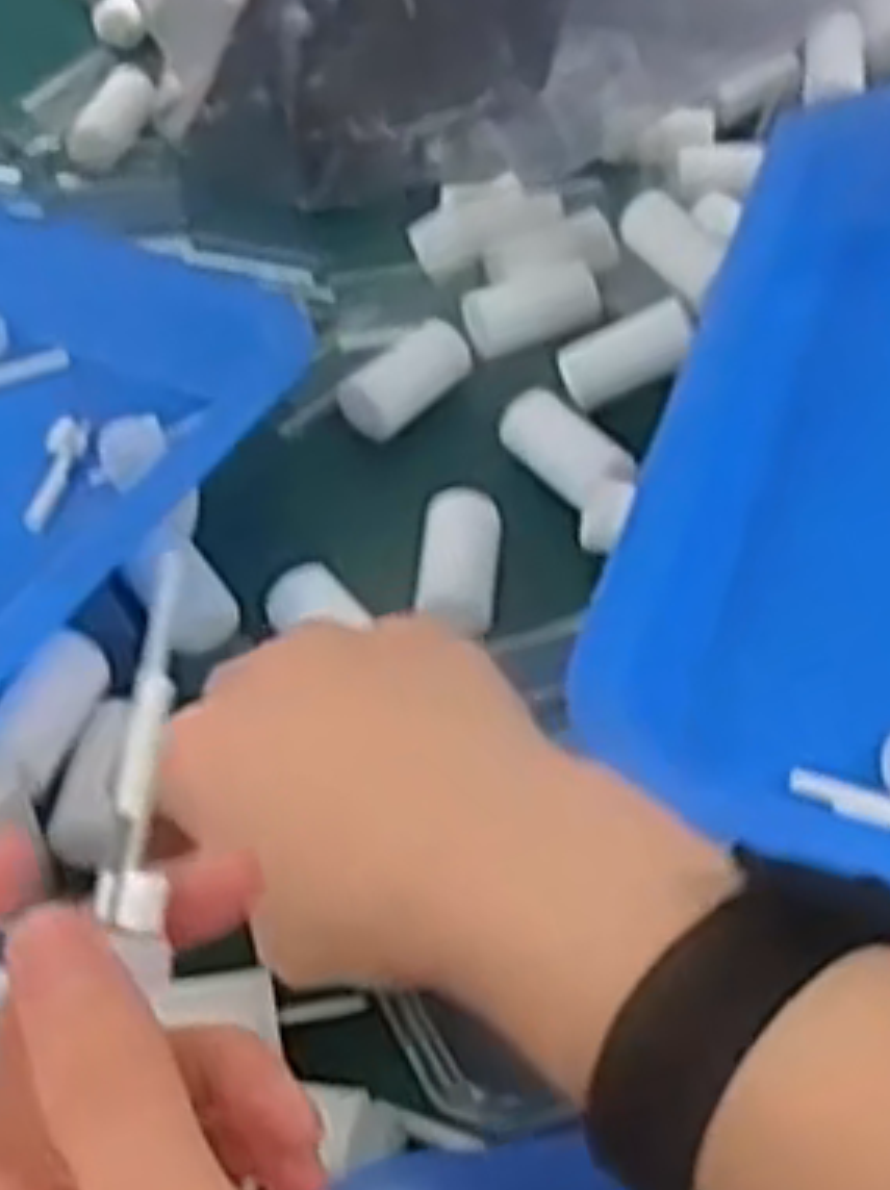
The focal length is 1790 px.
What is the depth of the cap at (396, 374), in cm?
55.3
